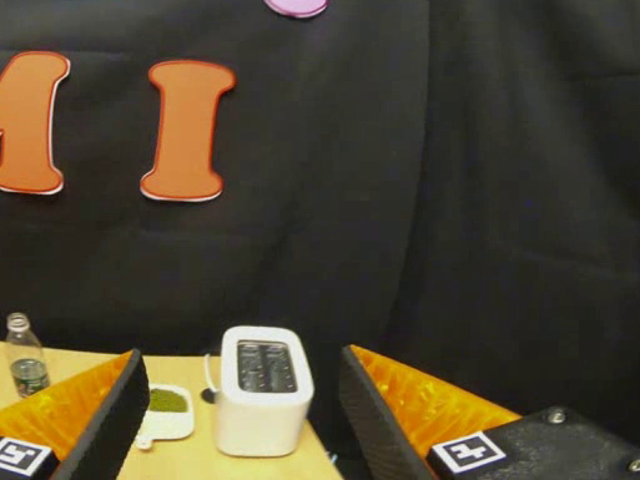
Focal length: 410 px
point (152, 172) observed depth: 710 mm
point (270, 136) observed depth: 772 mm
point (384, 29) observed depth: 794 mm
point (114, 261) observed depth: 736 mm
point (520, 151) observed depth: 748 mm
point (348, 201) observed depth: 858 mm
